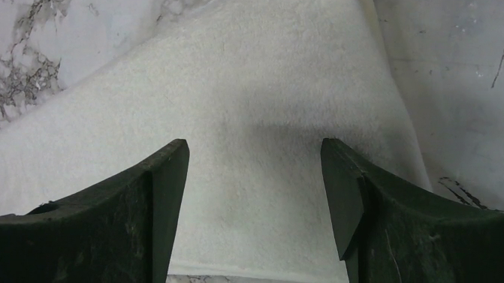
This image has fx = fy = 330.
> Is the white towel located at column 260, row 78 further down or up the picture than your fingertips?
Up.
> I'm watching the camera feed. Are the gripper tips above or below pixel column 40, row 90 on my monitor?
Below.
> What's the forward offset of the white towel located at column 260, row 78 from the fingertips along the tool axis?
Roughly 0.036m.
